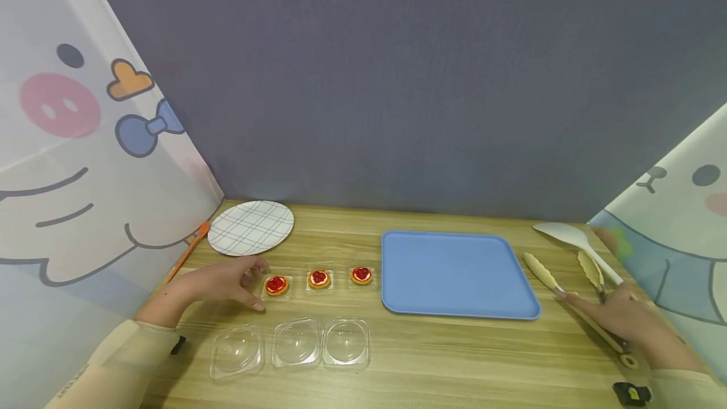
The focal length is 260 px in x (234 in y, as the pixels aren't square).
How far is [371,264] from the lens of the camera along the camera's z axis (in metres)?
0.56

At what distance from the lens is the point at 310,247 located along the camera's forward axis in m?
0.59

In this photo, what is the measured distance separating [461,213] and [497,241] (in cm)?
11.7

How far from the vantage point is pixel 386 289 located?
1.678ft

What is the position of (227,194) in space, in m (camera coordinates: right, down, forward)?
(-0.385, -0.031, 0.710)

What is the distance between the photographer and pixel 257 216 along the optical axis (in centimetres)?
66.6

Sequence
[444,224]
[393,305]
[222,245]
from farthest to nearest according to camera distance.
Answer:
1. [444,224]
2. [222,245]
3. [393,305]

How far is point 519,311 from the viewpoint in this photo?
1.585ft

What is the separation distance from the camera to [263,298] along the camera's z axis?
1.640 feet

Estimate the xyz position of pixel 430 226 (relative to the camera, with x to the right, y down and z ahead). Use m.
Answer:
(0.164, 0.063, 0.650)

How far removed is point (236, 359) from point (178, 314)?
0.401ft

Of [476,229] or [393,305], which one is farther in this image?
[476,229]

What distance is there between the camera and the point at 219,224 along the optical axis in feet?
2.09

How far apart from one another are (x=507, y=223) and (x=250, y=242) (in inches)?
25.73

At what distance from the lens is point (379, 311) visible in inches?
19.08

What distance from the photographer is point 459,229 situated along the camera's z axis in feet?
2.15

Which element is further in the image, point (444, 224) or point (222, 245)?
point (444, 224)

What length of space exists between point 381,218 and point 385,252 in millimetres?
119

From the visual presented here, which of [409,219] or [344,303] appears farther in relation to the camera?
[409,219]

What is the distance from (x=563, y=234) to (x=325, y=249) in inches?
22.76

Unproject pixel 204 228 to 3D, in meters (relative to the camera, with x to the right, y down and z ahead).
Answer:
(-0.394, 0.064, 0.626)

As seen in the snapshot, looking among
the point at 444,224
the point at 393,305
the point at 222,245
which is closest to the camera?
the point at 393,305

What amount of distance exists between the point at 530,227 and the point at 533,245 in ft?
0.21
